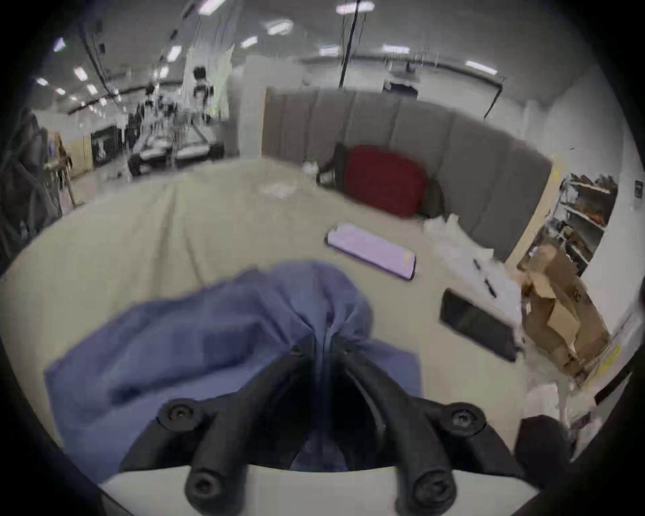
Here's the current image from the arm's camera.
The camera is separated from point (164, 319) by 13cm.
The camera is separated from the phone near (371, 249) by 30cm.
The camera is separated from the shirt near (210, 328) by 13cm.
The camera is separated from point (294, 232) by 32cm.
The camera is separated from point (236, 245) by 26cm.
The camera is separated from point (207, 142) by 202cm.
